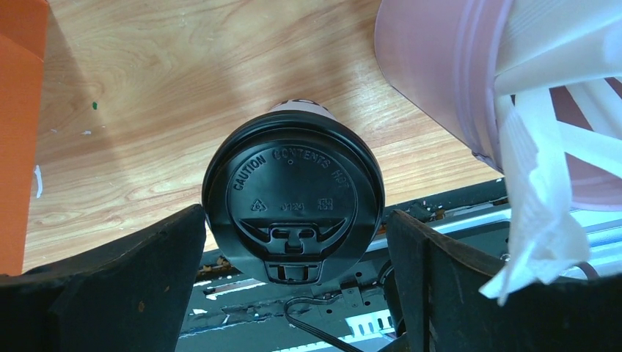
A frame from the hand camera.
Question: How wide is the black lid where the fingers would close on it?
Answer: 0.081 m

Question: In this picture, how far from the camera is the black lid?
Answer: 0.135 m

